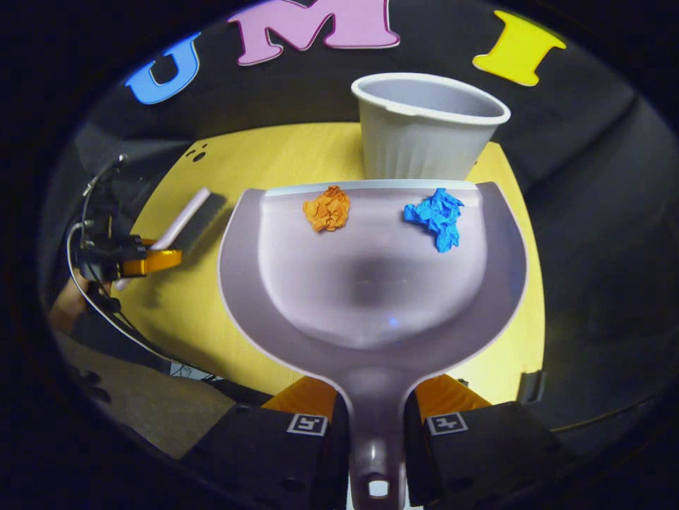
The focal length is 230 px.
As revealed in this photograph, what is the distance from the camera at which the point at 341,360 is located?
12.7 centimetres

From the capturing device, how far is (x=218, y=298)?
1.310 feet

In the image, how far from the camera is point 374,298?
0.159 meters

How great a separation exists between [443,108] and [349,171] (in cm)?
27.3

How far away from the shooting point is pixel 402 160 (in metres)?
0.283

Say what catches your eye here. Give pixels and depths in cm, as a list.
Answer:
- dustpan (373, 283): 16.3 cm
- orange paper wad (327, 208): 17.9 cm
- garbage bin (426, 127): 20.6 cm
- blue paper wad (437, 216): 15.8 cm
- table (203, 297): 40.4 cm

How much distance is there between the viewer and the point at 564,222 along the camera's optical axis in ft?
1.093

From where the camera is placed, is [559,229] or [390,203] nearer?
[390,203]

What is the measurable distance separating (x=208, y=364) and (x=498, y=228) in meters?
0.505

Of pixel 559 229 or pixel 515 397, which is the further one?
pixel 559 229

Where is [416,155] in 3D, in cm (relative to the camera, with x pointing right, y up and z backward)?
(9.7, 15.1, -26.0)

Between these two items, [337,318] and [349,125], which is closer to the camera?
[337,318]

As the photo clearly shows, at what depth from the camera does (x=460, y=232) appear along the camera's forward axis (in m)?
0.159

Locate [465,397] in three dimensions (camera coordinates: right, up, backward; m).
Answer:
(0.055, -0.076, -0.073)

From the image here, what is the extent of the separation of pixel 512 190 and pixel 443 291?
1.678ft

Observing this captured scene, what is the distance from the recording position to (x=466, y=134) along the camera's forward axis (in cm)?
19.9

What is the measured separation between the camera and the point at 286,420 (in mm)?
63

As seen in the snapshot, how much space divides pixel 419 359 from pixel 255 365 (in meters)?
0.327
